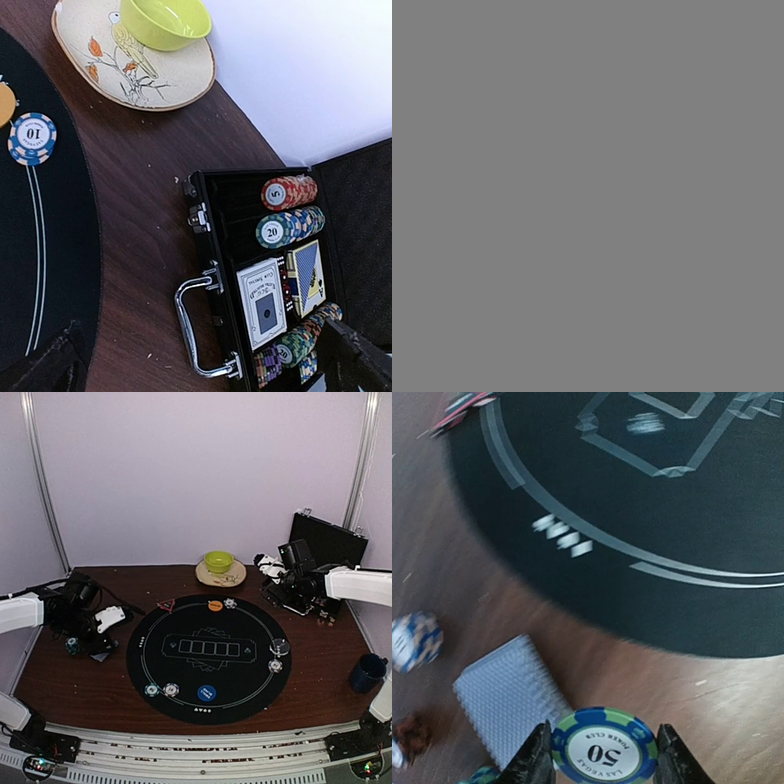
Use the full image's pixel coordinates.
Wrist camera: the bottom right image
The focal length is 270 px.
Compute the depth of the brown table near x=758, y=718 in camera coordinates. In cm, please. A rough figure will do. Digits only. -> 15
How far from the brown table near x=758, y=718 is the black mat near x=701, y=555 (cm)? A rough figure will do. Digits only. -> 12
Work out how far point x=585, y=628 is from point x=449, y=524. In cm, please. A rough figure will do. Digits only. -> 14
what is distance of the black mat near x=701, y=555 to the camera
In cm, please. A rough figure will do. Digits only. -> 16
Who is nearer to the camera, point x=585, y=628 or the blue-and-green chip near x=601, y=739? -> blue-and-green chip near x=601, y=739
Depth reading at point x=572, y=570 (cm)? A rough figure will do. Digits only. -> 17
